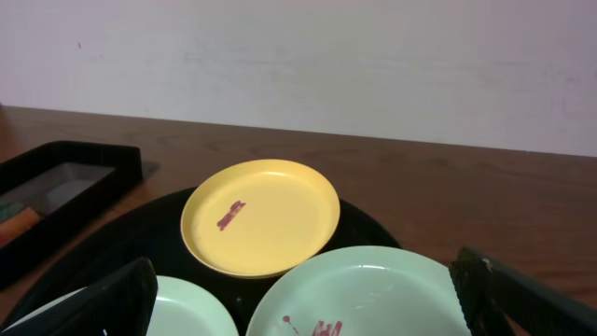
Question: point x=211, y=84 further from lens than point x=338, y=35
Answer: yes

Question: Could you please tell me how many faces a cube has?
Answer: A cube has six faces.

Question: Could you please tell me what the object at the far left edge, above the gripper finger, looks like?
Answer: A black, open-topped container

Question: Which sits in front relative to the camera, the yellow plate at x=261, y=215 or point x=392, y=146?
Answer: yellow plate at x=261, y=215

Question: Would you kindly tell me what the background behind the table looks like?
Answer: It is a plain, pale wall or panel.

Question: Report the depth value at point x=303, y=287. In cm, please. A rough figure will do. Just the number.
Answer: 28

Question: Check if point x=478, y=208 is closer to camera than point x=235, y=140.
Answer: yes

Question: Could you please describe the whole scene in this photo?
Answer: A yellow plate and two pale plates sit on a round black surface on top of a brown table. A black container with something inside it is at the left, and a plain light-coloured wall or panel is behind the table. Dark gripper fingers show at the lower left and lower right edges.

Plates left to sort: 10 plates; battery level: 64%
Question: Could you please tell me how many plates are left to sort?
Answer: 10 plates

